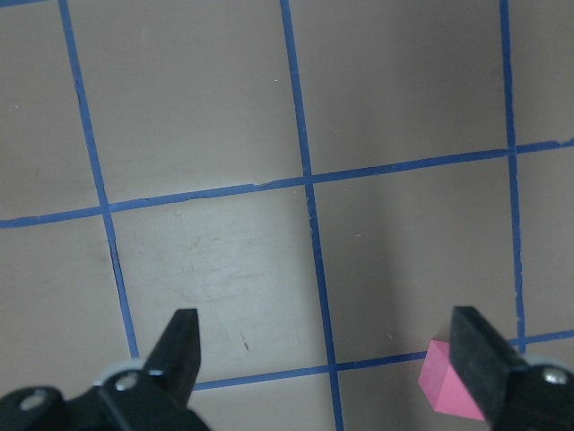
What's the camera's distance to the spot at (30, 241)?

About 0.490 m.

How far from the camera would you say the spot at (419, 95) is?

About 0.475 m.

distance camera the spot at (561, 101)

About 0.480 m.

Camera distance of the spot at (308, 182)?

About 0.487 m.

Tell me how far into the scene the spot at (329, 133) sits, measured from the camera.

About 0.478 m.

